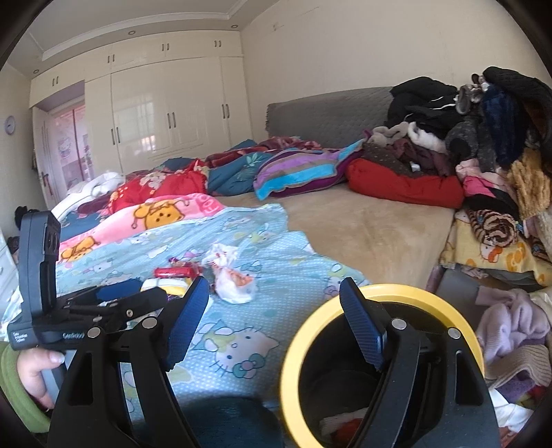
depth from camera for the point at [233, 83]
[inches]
About 102.9 in from the camera.
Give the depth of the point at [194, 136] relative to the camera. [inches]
The point at [194, 136] sits about 102.8 in away.
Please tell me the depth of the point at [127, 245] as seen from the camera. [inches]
It's roughly 23.2 in from the lens.
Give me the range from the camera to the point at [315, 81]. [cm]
Around 176.9 cm.
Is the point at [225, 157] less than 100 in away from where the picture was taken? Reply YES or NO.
YES
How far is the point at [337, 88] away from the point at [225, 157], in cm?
124.1 cm
